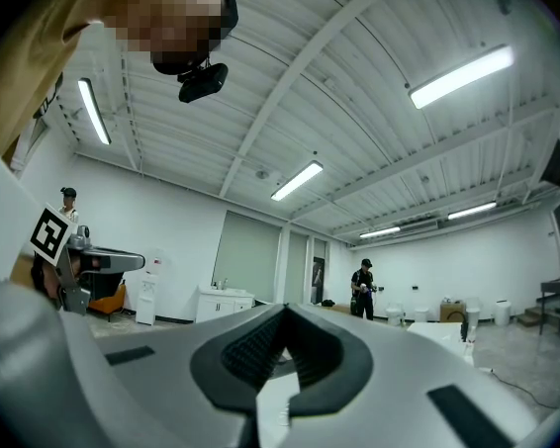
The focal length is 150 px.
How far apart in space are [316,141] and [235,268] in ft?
9.183

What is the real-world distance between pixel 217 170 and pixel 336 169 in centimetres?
206.5

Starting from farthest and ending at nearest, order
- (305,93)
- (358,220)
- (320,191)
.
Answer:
(358,220), (320,191), (305,93)

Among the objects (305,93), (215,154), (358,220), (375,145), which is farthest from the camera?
(358,220)

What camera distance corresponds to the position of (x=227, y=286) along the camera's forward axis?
2.881 meters

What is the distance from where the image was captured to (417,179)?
6.480 feet

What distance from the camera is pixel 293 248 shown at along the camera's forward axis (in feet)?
13.239

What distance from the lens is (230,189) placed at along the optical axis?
10.085ft

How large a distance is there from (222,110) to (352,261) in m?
5.232

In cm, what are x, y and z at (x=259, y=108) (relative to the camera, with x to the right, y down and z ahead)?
(-23.3, -129.6, 144.5)

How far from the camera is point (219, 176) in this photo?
2709 mm

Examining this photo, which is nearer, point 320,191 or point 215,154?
point 215,154

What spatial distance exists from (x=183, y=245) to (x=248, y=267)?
144.7 centimetres

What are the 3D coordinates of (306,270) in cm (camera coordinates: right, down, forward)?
(73.5, 130.9, 403.6)

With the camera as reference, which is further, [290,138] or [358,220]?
[358,220]

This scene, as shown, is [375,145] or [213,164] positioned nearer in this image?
[375,145]

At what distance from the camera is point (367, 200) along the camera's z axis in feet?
9.342

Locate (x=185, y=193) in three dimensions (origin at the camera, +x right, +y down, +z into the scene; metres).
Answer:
(-2.009, -0.667, 2.882)

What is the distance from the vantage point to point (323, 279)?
4.335 meters

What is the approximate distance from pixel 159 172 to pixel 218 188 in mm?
1263

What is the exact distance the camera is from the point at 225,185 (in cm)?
266.0

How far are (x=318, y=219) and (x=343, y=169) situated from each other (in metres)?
1.905

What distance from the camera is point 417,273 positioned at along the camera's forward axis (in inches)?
117.21
